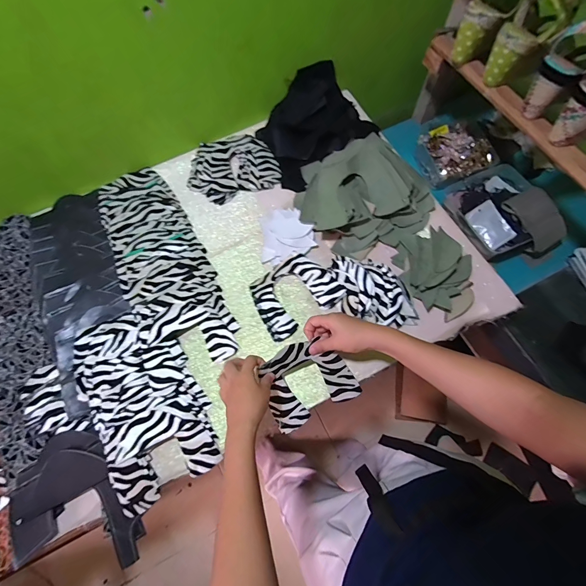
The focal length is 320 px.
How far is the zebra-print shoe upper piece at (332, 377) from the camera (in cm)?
52.6
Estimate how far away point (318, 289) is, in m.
0.580
